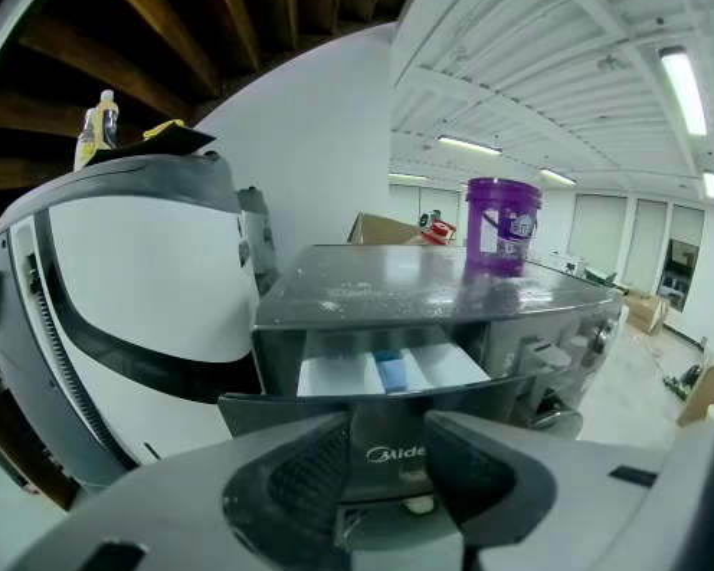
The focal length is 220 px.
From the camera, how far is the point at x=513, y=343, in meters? 0.186 meters.
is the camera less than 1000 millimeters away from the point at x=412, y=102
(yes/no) no
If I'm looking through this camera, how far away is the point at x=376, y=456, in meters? Maybe 0.102 meters.
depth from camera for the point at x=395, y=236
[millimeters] About 1189 millimeters from the camera.
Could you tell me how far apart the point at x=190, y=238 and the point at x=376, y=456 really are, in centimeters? Straight line: 39.7 centimeters.
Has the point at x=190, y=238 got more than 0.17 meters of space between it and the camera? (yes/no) yes
